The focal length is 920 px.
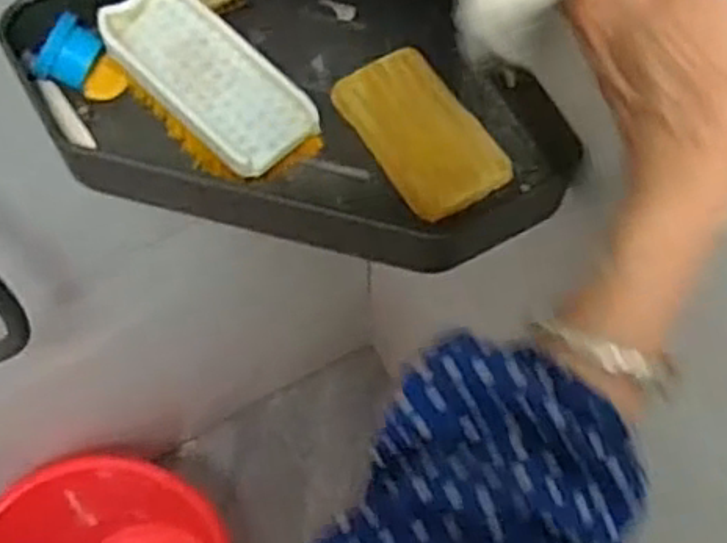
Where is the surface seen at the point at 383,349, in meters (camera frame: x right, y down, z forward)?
(0.030, 0.119, 1.373)

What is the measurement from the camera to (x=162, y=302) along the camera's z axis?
1036 mm

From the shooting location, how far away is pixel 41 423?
1.011m

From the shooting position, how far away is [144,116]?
0.555 meters

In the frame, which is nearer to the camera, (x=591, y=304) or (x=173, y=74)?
(x=591, y=304)

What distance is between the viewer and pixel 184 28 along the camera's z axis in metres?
0.534

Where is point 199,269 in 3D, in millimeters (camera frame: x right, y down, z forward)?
(-184, 0, 1051)

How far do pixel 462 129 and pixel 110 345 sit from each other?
60.8 centimetres

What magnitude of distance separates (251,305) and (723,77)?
0.853m

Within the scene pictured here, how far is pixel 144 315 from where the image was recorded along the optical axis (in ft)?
3.372

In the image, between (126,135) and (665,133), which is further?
(126,135)

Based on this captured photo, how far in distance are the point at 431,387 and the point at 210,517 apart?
2.690 feet

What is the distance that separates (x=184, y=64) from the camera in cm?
52.3

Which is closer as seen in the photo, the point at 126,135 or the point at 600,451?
the point at 600,451

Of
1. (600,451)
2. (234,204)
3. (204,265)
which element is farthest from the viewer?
(204,265)

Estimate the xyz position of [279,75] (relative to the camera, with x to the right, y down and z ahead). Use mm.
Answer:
(-45, -106, 514)

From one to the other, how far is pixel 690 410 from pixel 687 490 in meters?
0.078

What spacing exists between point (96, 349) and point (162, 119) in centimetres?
51.2

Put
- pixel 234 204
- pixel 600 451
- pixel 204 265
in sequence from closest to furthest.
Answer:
pixel 600 451 → pixel 234 204 → pixel 204 265

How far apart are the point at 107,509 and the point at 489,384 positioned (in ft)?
3.400

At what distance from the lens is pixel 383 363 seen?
1371 mm

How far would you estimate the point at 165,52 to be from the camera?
0.531 metres

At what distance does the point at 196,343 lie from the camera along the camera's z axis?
1.089 metres
